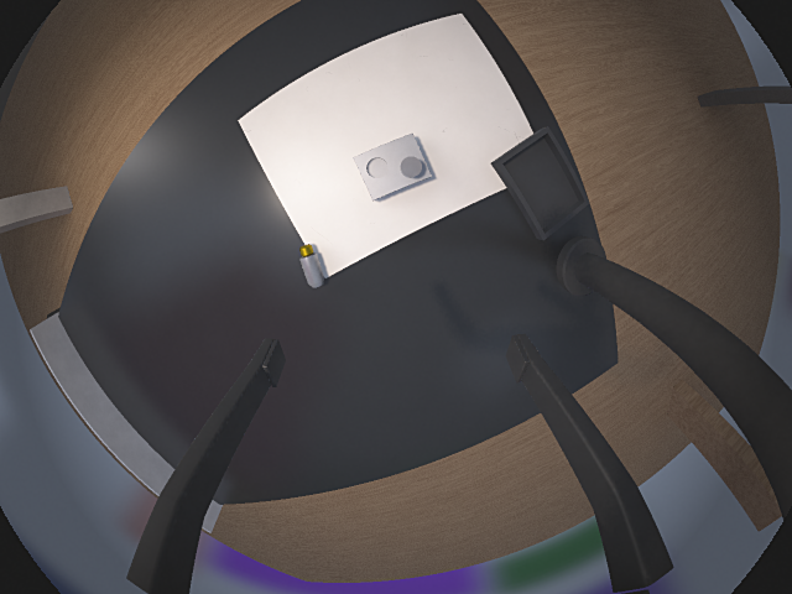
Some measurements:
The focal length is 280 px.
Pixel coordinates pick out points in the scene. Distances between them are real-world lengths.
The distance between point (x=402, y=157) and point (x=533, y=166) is 17.6cm.
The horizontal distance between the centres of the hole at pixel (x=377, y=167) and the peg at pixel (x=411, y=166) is 3.8cm.
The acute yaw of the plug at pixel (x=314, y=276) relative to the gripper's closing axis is 77 degrees.
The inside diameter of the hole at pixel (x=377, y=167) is 2.5cm.
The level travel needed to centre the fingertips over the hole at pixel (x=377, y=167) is 10.1cm.
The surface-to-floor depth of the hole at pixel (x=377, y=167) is 0.5cm.
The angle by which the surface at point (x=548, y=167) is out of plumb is 90 degrees.
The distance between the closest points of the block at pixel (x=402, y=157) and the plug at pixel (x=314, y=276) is 9.5cm.
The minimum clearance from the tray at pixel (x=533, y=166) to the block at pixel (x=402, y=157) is 8.2cm.
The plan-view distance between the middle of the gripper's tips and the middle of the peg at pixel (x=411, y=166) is 10.2cm.
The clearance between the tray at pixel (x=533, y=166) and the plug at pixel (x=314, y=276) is 24.9cm.
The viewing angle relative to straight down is 21 degrees.
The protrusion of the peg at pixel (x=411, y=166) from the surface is 1.5cm.
